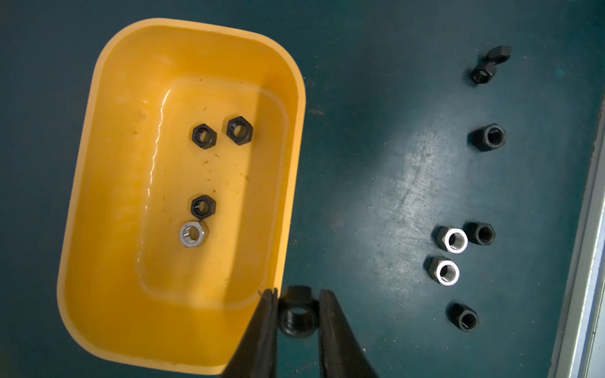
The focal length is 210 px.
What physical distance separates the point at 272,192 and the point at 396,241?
0.140 metres

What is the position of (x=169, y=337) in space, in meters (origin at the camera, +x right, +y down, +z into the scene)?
(-0.109, 0.122, 0.179)

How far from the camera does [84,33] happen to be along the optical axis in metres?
0.225

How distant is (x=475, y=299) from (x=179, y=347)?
0.949ft

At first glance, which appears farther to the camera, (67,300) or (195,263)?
(195,263)

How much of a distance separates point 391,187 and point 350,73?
12.3 cm

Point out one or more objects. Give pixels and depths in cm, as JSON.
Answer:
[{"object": "box", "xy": [108, 164], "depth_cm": 17.8}]

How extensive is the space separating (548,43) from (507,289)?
0.845ft

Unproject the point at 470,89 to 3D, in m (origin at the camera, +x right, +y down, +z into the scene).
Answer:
(0.188, -0.095, 0.232)

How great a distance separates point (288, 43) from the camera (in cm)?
23.0

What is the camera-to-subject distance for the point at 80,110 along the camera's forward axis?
0.733 ft

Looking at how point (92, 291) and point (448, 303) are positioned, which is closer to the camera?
point (92, 291)

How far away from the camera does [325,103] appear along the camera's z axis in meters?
0.229

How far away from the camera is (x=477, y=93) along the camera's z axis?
232 mm

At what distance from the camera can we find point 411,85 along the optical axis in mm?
231

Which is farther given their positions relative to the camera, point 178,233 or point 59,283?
point 178,233

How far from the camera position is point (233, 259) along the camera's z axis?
21.9 cm

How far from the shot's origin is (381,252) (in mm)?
225
